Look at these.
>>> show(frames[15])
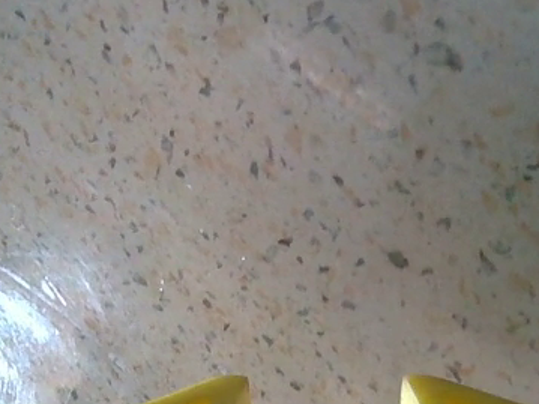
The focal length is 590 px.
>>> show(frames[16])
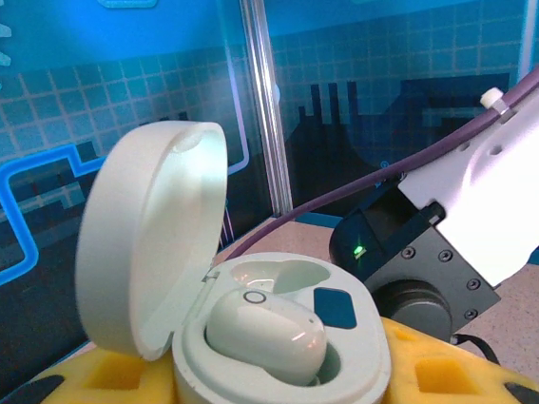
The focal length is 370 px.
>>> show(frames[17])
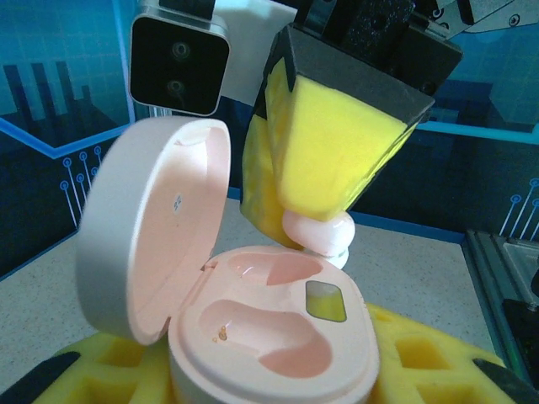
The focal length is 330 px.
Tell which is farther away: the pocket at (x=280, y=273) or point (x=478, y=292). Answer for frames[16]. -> point (x=478, y=292)
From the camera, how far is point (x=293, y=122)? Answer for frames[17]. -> approx. 8.7 centimetres
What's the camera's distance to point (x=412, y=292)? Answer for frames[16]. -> approx. 16.0 centimetres
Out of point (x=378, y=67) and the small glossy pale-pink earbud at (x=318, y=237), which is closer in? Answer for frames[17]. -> the small glossy pale-pink earbud at (x=318, y=237)
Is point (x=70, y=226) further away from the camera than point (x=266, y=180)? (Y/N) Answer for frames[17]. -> Y
